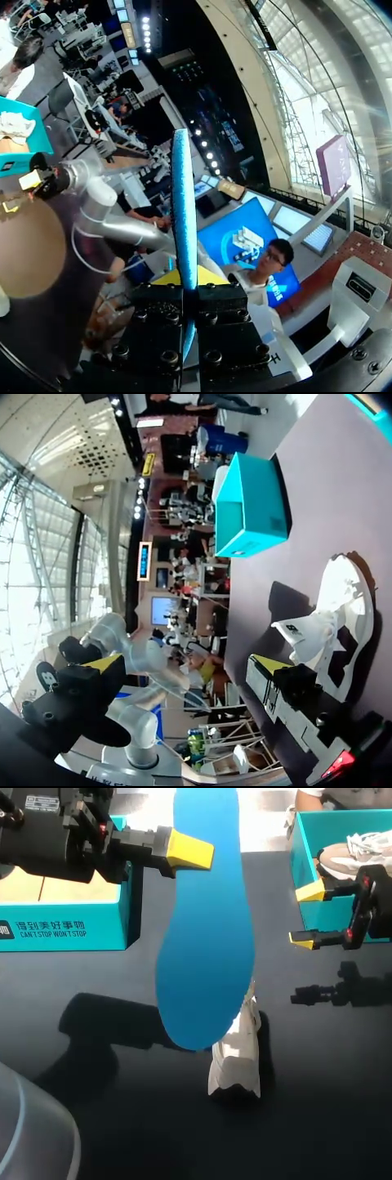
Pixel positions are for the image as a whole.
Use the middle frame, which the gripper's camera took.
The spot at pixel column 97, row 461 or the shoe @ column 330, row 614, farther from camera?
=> the spot at pixel column 97, row 461
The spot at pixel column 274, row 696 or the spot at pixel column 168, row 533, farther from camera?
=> the spot at pixel column 168, row 533
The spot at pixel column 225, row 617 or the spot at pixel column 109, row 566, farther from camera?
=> the spot at pixel column 109, row 566
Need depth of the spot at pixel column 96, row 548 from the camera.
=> approx. 561 cm
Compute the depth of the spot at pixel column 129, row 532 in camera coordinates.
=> approx. 642 cm
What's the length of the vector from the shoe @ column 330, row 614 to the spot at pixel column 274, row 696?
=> approx. 20 cm
